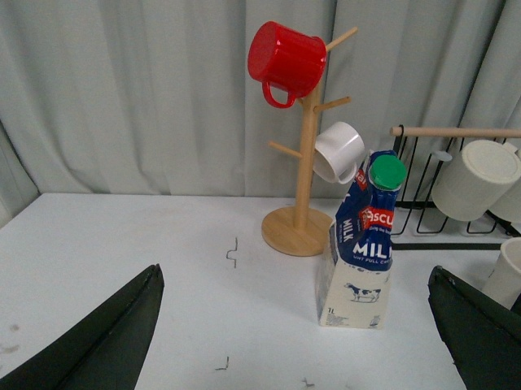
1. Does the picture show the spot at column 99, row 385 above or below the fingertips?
Below.
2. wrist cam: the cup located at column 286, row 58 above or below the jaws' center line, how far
2.6 centimeters up.
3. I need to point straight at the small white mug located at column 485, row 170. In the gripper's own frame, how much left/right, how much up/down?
28.3 centimeters right, then 10.5 centimeters down.
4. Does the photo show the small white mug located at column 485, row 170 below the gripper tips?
No.
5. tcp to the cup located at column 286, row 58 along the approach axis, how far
30.8 centimeters.
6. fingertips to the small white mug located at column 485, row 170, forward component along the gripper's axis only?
30.3 centimeters.
